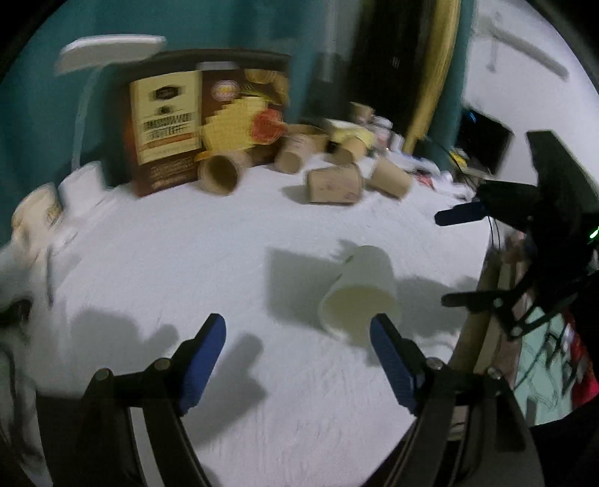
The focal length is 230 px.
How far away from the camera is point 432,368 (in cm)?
6.8

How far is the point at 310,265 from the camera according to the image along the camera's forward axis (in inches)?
10.95

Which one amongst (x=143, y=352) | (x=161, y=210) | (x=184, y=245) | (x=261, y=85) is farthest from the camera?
(x=261, y=85)

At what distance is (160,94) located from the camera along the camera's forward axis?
24.7cm

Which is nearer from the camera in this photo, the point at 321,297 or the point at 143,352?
the point at 143,352

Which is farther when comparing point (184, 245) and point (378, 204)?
point (378, 204)

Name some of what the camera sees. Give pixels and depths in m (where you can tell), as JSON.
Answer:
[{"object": "teal wall", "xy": [44, 112]}, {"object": "worktop", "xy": [187, 262], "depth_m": 0.251}, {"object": "cup", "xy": [359, 288], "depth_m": 0.173}, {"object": "box", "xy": [168, 124], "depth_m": 0.292}]

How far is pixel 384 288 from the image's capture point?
167 mm

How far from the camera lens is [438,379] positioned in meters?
0.06

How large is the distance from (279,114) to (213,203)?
0.24 m

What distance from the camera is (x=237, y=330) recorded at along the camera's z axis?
0.667 feet

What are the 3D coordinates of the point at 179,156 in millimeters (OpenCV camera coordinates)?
(-207, -176, 342)

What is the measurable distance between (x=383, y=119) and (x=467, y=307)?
27.57 inches

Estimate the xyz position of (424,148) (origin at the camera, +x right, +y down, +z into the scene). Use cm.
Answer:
(41.0, -34.5, 59.7)

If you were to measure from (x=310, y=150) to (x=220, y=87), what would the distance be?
0.754 ft

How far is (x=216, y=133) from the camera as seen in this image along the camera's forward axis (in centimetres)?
36.1

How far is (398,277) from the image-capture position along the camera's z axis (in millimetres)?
283

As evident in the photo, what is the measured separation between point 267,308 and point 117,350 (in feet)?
0.53
